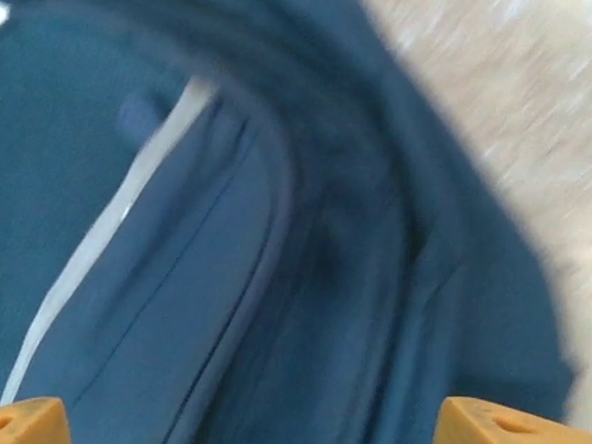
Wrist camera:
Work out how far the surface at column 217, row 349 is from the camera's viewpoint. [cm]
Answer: 14.4
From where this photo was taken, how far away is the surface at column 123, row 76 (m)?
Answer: 0.171
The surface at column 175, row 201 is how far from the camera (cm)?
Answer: 15.4
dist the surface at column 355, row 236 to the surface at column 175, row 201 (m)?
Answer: 0.053
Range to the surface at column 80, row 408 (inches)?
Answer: 6.0
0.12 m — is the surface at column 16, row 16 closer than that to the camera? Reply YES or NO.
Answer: NO
